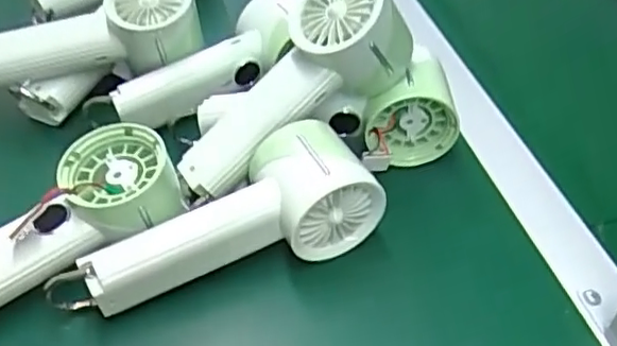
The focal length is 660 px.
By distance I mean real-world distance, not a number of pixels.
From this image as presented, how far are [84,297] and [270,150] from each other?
138 mm

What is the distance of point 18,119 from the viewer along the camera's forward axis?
490mm

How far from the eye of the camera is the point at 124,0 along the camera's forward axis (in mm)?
466

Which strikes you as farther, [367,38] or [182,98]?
[182,98]

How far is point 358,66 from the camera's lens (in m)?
0.403

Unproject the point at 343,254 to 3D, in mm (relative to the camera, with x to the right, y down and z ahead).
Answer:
(22, 51, 410)

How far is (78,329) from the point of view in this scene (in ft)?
1.228

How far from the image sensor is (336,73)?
1.323 feet

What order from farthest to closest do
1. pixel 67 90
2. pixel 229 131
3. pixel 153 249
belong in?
pixel 67 90 → pixel 229 131 → pixel 153 249

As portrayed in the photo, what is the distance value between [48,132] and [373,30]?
0.268 metres

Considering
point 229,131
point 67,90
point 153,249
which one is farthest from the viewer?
point 67,90

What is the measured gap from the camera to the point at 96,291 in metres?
0.352

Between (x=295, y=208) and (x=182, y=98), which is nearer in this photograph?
(x=295, y=208)

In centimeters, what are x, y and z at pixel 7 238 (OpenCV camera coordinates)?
(-16.4, 3.6, 35.5)

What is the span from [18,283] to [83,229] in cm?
4.5

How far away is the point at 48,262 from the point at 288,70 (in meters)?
0.185

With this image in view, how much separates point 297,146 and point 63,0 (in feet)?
0.939

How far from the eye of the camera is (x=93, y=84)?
49.3cm

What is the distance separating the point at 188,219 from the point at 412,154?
0.172 m

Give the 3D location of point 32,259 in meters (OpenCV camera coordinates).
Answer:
(-0.155, 0.048, 0.365)

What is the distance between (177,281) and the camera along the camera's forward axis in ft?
1.236

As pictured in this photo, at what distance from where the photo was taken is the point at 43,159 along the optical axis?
0.514 meters
